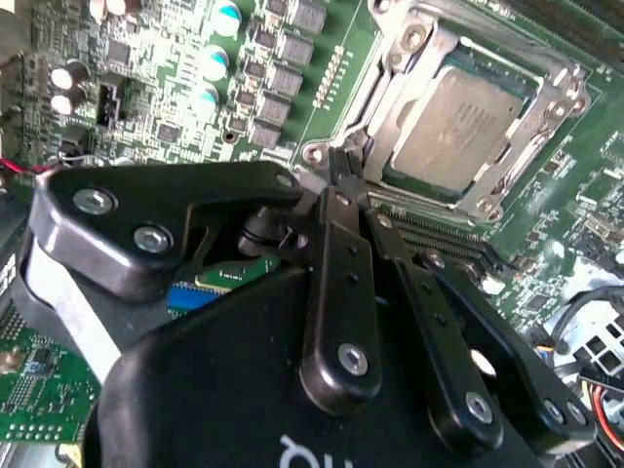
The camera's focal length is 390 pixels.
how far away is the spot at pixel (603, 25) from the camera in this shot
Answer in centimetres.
Approx. 14 cm.
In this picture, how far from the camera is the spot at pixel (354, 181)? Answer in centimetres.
Approx. 15 cm.
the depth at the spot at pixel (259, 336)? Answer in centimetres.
Approx. 7 cm.
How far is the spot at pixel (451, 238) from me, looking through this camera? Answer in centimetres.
Approx. 19 cm.
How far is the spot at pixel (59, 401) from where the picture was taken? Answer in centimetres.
Approx. 13 cm.
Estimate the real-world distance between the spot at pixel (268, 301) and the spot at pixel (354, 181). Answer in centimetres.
Approx. 8 cm.
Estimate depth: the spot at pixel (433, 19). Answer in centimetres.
Approx. 13 cm.
